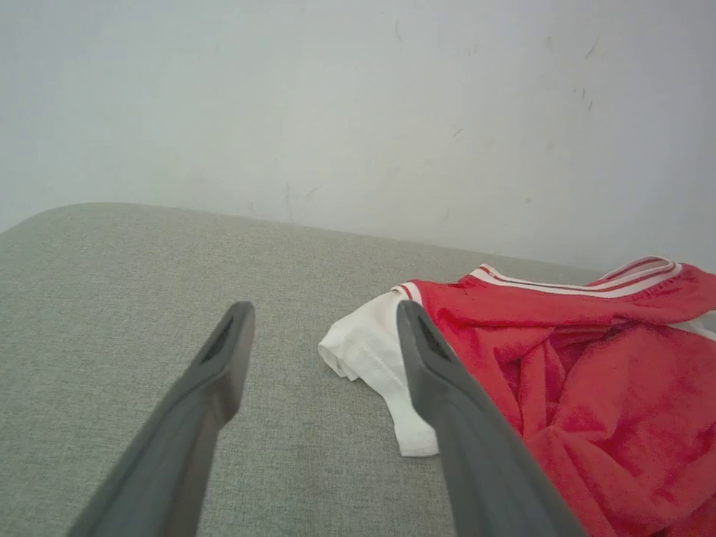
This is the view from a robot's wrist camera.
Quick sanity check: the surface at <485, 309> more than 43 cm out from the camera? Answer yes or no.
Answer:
no
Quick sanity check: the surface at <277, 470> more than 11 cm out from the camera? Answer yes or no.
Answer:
yes
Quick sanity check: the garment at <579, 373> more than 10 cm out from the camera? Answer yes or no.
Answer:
yes
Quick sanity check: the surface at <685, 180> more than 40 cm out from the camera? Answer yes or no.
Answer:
yes
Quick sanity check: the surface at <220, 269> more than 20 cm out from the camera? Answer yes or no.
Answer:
yes
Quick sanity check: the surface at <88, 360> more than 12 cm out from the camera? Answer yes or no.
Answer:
yes
